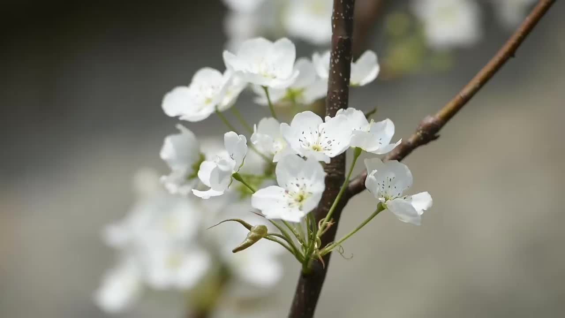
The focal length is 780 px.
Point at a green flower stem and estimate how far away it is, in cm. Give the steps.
Location: (340, 193)
Opposite edges: (318, 236), (360, 148)
Apparent size = √((360 - 318)² + (236 - 148)²) = 98 px
Actual size ≈ 3.3 cm
Depth = focal length · actual size / apparent size = 780 · 3.3 / 98 = 26.3 cm
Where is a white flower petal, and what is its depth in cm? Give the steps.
Location: (235, 147)
Opposite edges: (231, 131), (238, 168)
Apparent size = √((238 - 231)² + (168 - 131)²) = 38 px
Actual size ≈ 1.3 cm
Depth = focal length · actual size / apparent size = 780 · 1.3 / 38 = 26.7 cm
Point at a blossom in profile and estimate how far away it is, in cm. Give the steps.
Location: (264, 62)
Opposite edges: (224, 58), (294, 64)
Apparent size = √((294 - 224)² + (64 - 58)²) = 70 px
Actual size ≈ 2.6 cm
Depth = focal length · actual size / apparent size = 780 · 2.6 / 70 = 29.0 cm
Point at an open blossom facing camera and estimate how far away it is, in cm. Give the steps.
Location: (203, 95)
Opposite edges: (163, 110), (242, 81)
Apparent size = √((242 - 163)² + (110 - 81)²) = 84 px
Actual size ≈ 3.3 cm
Depth = focal length · actual size / apparent size = 780 · 3.3 / 84 = 30.6 cm
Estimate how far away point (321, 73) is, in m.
0.299
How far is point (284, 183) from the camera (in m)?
0.248
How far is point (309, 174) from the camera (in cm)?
24.2
